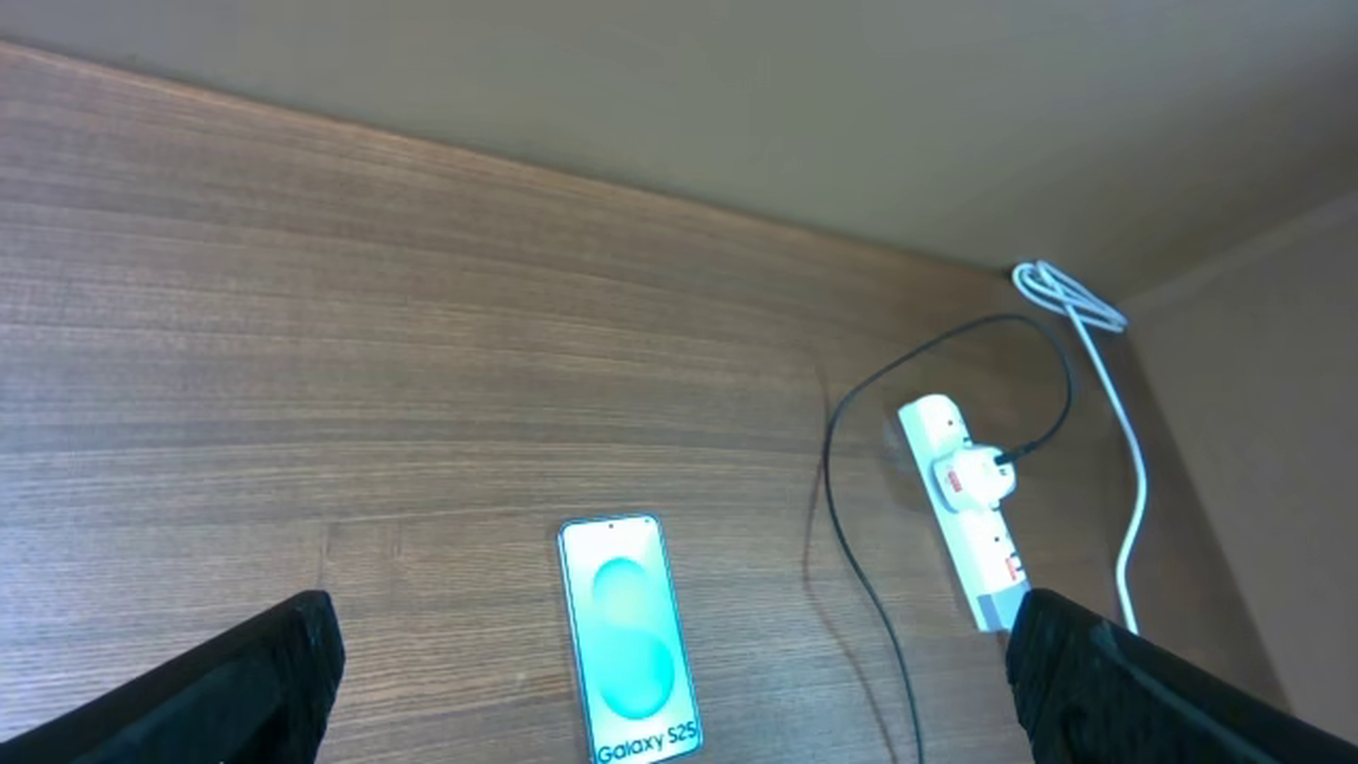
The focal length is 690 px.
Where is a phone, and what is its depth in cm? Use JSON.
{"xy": [639, 699], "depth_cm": 41.0}
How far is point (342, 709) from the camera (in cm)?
34.4
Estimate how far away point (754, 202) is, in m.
0.644
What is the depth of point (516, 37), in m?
0.445
